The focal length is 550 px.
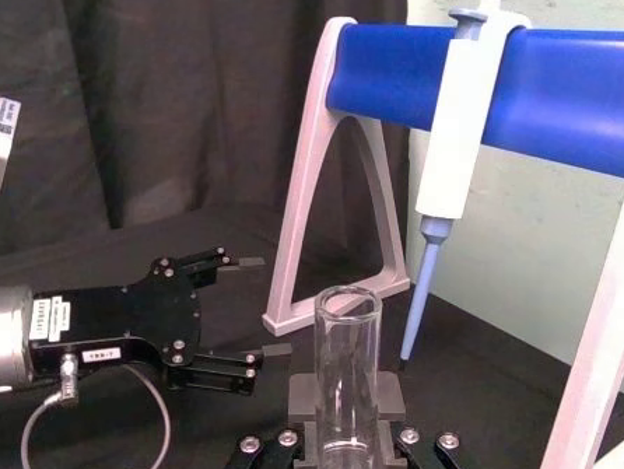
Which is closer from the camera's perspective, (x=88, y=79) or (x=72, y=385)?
(x=72, y=385)

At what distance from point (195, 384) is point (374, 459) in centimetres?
21.0

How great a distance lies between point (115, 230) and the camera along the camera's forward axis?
2.453 ft

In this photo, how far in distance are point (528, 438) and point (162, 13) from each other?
0.64 m

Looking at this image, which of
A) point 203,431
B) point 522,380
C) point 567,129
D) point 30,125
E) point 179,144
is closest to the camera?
point 567,129

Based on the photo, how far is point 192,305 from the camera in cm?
35.1

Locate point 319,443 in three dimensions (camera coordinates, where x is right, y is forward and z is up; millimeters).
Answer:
(2, 145, -54)

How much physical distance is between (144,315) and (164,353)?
29 millimetres

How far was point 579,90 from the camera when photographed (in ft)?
0.94

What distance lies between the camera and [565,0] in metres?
0.67

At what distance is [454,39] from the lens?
0.31 m

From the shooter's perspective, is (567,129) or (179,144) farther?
(179,144)

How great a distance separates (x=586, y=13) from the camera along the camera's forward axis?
0.65 metres

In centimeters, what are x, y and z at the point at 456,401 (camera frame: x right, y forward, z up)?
(11.5, 44.5, -13.3)

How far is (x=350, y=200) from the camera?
950mm

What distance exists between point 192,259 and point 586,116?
10.20 inches

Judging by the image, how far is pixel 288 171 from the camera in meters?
0.87

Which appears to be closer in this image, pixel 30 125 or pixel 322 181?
pixel 30 125

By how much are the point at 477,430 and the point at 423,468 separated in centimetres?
31.2

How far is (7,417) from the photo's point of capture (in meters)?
0.42

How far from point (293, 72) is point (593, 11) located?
0.40 meters

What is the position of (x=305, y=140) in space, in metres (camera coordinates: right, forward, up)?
(-0.006, 0.481, 0.082)

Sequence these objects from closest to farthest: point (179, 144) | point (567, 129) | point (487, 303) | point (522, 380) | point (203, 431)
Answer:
point (567, 129) → point (203, 431) → point (522, 380) → point (179, 144) → point (487, 303)
